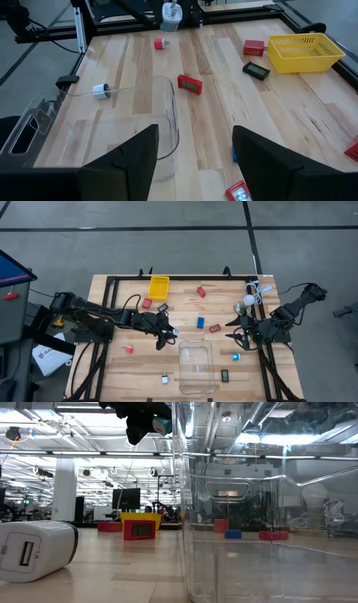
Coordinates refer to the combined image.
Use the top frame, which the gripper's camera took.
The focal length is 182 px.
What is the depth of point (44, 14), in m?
3.003
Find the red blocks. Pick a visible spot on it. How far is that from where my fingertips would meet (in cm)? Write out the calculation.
Where the fingertips would meet: at (196, 132), depth ≈ 10.9 cm
Red blocks: at (190, 83), depth ≈ 44.6 cm
Ahead = object depth − fingertip depth = 44.6 − 10.9 = 33.7 cm
Right of the fingertips ≈ 1.8 cm
Down from the fingertips ≈ -6.1 cm
Straight-line distance = √(ahead² + right² + down²) = √(33.7² + 1.8² + (-6.1)²) = 34.3 cm
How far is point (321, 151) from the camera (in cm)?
33.8
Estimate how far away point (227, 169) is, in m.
0.328
